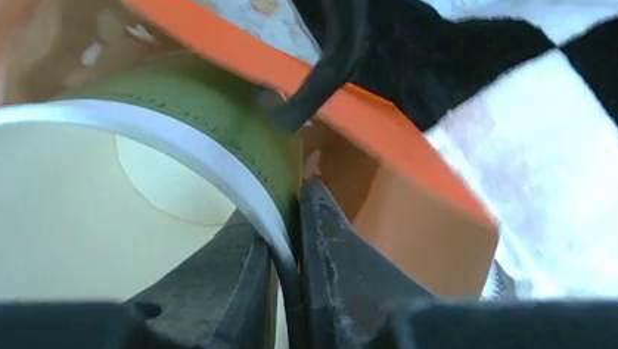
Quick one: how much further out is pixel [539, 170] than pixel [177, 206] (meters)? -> 0.178 m
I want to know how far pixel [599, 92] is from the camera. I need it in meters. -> 0.339 m
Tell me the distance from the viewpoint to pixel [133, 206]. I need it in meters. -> 0.181 m
